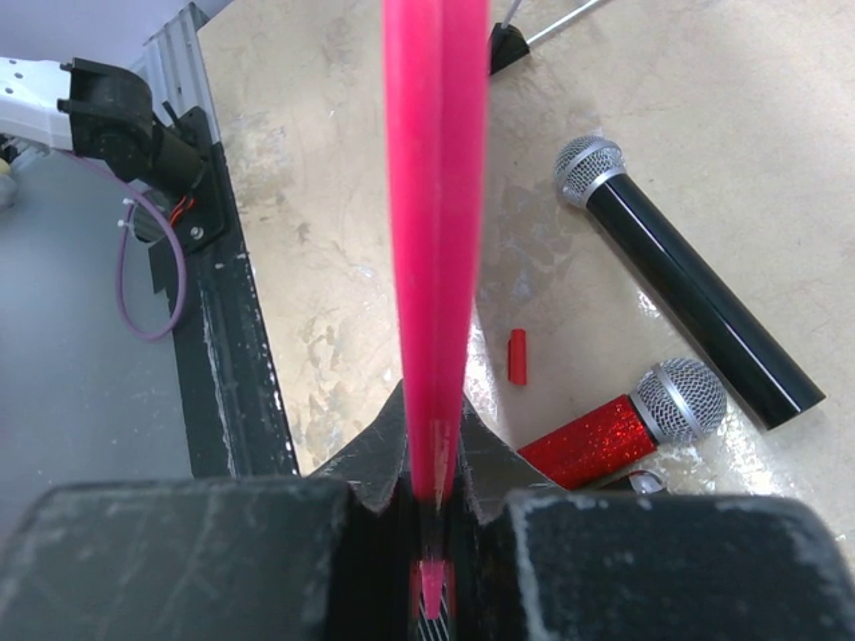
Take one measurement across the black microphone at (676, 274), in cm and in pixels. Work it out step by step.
Physical size ≈ 22.3 cm
Edges: (568, 144), (793, 415)
Size in the image = √((793 - 568)² + (415 - 144)²) = 352 px
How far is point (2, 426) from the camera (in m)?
0.646
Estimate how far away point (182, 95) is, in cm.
67.2
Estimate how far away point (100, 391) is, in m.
0.581
